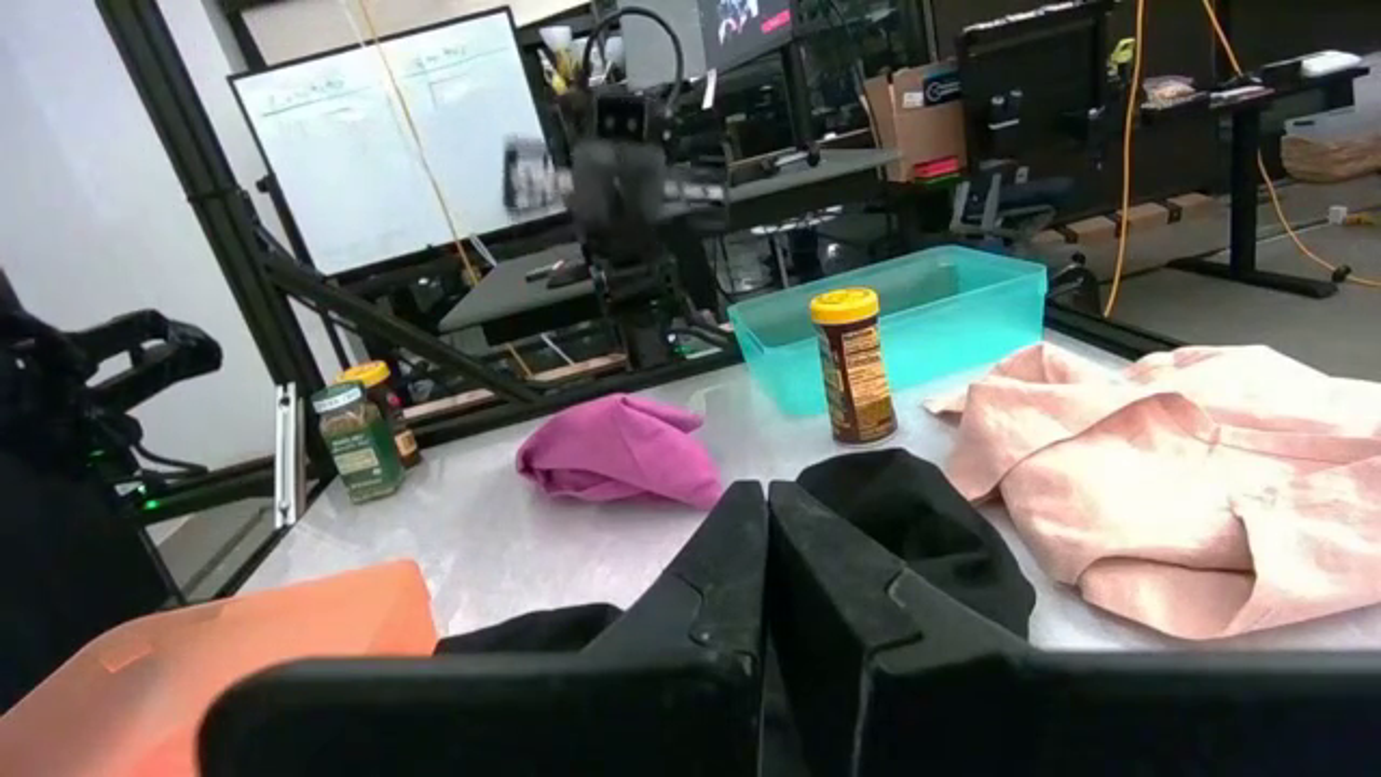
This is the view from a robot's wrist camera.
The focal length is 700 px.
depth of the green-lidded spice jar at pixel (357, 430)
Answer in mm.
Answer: 639mm
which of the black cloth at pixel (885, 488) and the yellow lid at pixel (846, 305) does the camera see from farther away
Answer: The yellow lid
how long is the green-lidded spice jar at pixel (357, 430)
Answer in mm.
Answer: 111mm
